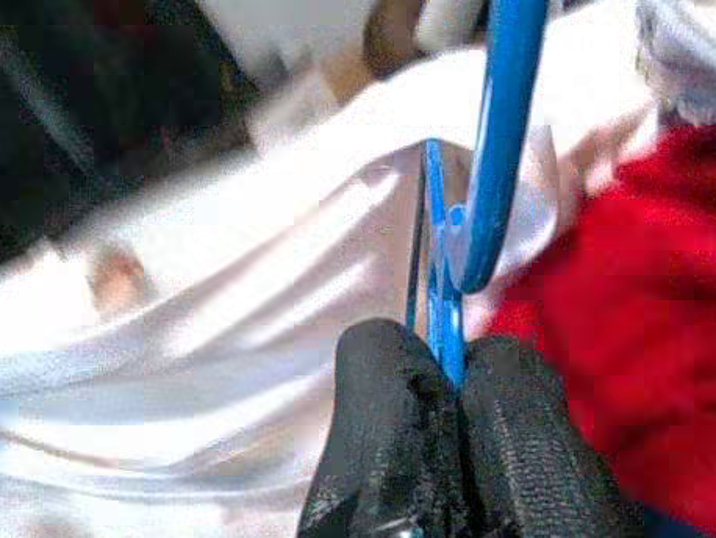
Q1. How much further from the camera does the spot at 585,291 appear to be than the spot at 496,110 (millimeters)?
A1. 129

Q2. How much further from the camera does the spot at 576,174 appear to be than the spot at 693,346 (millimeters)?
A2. 50

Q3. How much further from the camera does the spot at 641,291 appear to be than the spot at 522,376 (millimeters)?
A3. 103

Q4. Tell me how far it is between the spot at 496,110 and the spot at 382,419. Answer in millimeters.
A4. 34

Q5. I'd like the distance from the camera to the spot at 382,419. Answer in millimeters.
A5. 66

